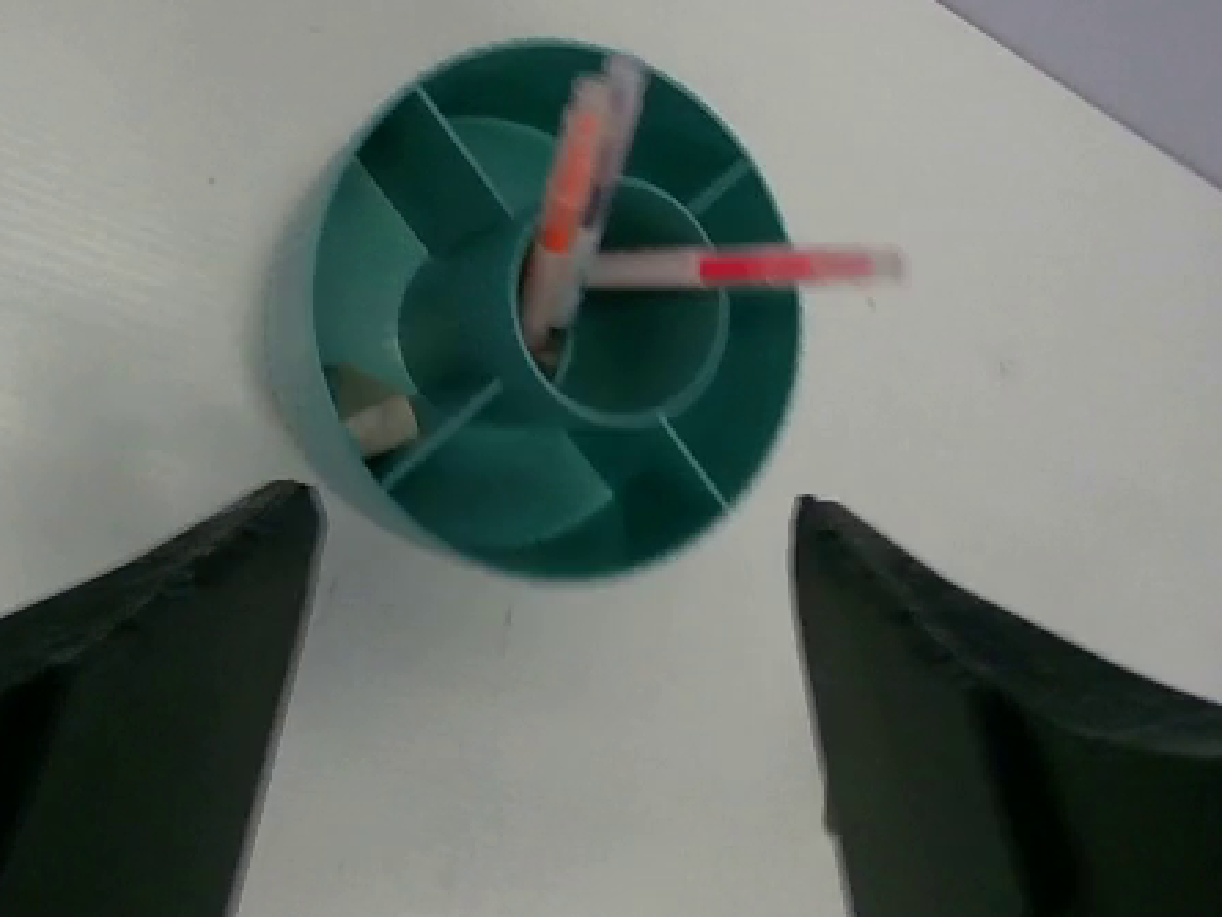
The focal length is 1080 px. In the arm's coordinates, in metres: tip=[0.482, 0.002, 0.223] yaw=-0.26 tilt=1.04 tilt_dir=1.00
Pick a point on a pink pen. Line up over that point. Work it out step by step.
Pink pen: pixel (660, 267)
Where the gripper would land: (264, 492)
Error right in the image ~ 0.078 m
Error up in the image ~ 0.059 m
Image right, in the arm's axes = (cos(yaw), sin(yaw)) = (cos(-0.26), sin(-0.26)) = (0.966, -0.257)
Image up, in the arm's axes = (-sin(yaw), cos(yaw)) = (0.257, 0.966)
Move = error right * image right + error up * image up = 0.078 * (0.966, -0.257) + 0.059 * (0.257, 0.966) = (0.091, 0.037) m
Goal = tip + move = (0.482, 0.002) + (0.091, 0.037) = (0.573, 0.039) m
Distance to move = sqrt(0.091**2 + 0.037**2) = 0.098 m
Lined up already (within 0.02 m)? 0.098 >= 0.02, so no
